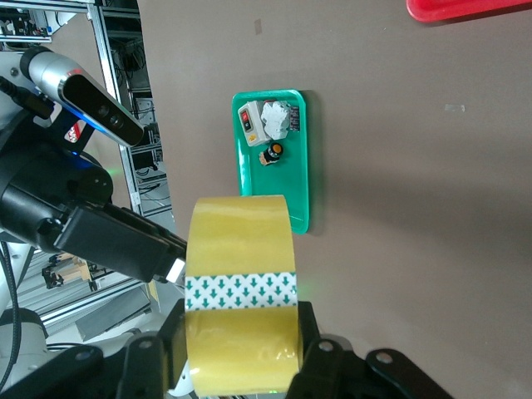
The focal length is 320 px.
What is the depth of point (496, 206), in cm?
47.0
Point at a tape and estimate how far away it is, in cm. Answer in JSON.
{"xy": [241, 284], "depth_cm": 14.1}
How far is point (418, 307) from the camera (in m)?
0.619
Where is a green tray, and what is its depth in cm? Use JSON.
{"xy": [285, 178], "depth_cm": 80.0}
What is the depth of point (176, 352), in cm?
12.8
